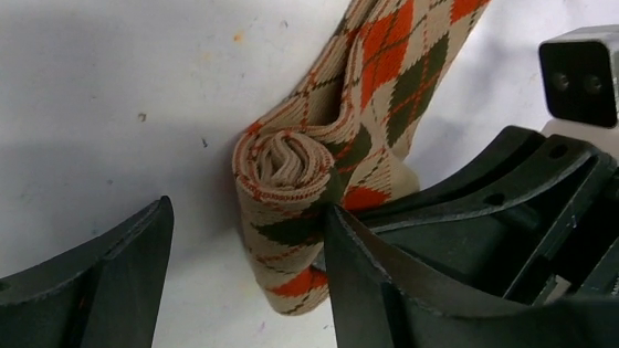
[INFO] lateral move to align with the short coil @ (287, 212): right 1.4 cm
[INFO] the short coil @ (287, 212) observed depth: 14.8 cm
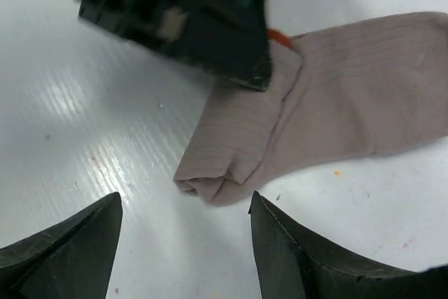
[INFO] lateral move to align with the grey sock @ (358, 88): right 10.4 cm
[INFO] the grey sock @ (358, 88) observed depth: 20.2 cm
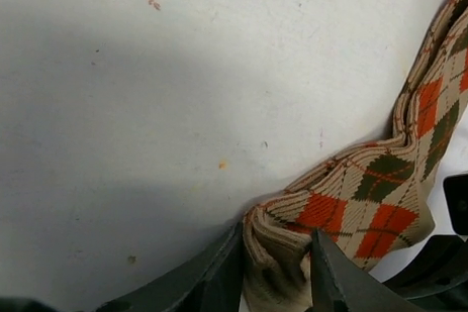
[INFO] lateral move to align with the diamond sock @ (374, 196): right 4.9 cm
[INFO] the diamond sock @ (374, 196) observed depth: 20.9 cm
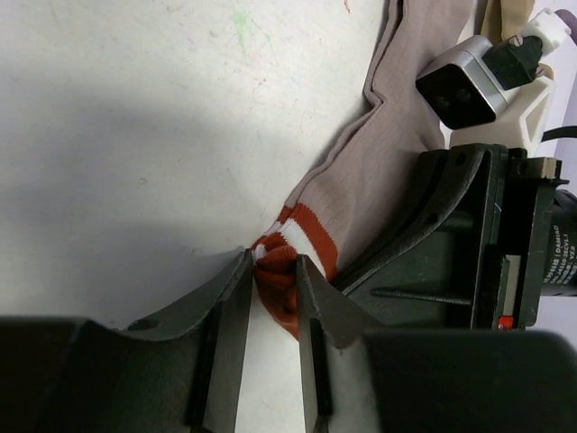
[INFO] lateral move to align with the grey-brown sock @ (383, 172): right 6.0 cm
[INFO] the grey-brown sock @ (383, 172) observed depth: 20.2 cm
